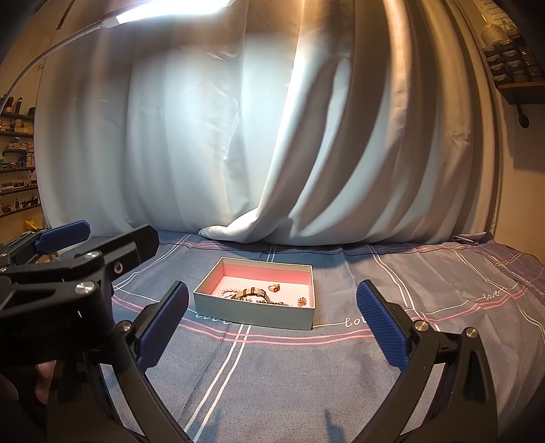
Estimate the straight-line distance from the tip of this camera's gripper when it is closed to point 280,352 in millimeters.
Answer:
196

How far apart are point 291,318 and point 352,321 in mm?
107

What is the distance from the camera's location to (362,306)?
98 millimetres

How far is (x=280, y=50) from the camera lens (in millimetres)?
403

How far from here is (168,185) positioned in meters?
0.605

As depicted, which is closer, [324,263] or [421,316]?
[421,316]

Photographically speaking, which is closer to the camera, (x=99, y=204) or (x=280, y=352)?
(x=280, y=352)

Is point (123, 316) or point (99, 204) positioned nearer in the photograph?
point (123, 316)

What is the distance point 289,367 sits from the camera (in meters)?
0.226

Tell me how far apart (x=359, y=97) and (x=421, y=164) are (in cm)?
28.3

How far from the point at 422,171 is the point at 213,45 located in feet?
2.374

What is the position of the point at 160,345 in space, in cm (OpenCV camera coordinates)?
(-4.8, 5.3, 6.9)

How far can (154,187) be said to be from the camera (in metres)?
0.608

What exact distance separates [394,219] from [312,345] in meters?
0.457

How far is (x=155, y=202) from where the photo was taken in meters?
0.644

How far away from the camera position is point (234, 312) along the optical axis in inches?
12.26

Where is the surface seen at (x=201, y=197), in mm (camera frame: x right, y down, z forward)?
(-220, -72, 631)

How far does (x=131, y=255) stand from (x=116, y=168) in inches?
28.42

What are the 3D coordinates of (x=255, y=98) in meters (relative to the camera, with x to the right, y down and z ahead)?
(-0.038, -0.304, 0.460)

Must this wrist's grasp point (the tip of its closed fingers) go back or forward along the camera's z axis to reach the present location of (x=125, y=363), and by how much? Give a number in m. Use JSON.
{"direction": "back", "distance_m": 0.088}

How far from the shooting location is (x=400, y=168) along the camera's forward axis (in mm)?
470

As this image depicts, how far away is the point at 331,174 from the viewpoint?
485mm

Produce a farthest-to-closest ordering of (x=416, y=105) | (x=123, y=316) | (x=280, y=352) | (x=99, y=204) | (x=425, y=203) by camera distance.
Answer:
(x=99, y=204)
(x=425, y=203)
(x=416, y=105)
(x=123, y=316)
(x=280, y=352)

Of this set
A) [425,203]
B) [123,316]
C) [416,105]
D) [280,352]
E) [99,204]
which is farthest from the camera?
[99,204]

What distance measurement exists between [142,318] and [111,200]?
78.1 centimetres

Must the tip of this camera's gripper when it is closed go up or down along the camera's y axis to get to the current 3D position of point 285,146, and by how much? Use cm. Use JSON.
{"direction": "up", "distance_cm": 19.0}

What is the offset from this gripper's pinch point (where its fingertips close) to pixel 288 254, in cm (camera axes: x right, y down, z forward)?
(4.7, 5.7, 44.5)
